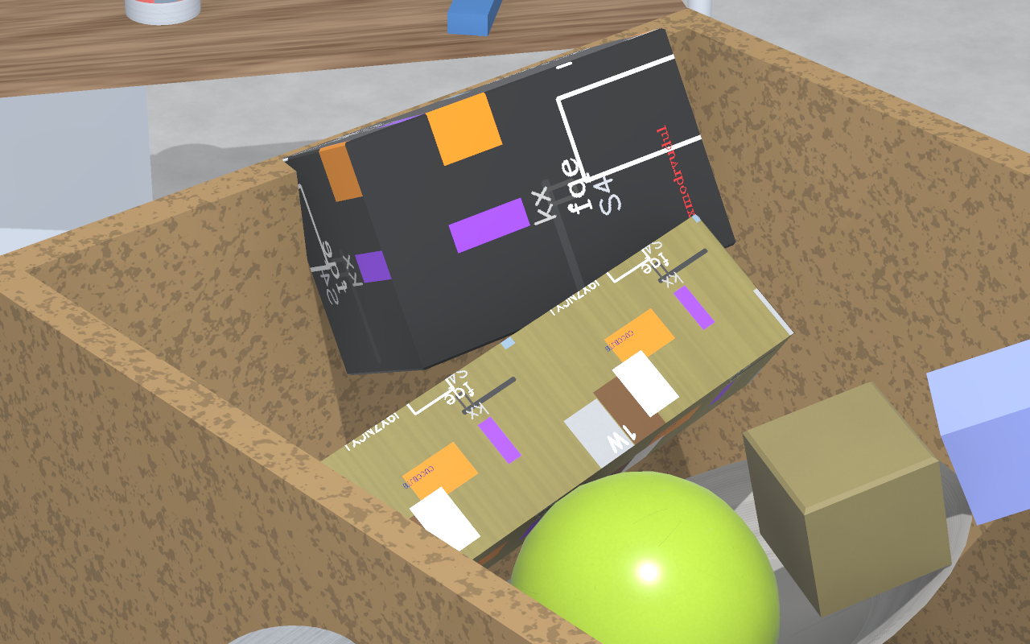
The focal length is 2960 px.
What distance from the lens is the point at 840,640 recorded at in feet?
2.972

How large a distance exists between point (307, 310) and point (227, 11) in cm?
97.8

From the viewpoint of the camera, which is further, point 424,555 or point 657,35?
point 657,35

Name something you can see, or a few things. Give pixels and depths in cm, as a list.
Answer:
- cube [848, 498]: 84.9 cm

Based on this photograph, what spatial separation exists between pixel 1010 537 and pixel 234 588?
0.303 m

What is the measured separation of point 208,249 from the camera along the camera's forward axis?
0.924 m

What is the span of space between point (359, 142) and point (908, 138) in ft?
0.626

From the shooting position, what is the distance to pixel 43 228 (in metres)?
2.532

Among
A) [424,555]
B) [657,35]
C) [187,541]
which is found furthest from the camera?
[657,35]

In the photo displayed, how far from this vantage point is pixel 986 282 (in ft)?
3.168

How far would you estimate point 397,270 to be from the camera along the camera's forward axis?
902 mm

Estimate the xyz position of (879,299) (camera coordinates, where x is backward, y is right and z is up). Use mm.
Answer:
(-1007, 124, 8)

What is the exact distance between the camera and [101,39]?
187.4cm

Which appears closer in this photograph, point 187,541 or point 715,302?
point 187,541

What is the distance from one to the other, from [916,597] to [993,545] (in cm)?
13.0

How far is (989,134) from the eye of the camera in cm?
289.9

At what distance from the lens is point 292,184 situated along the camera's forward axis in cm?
93.8

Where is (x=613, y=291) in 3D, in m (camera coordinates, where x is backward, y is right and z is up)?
(-0.912, 0.030, 0.009)
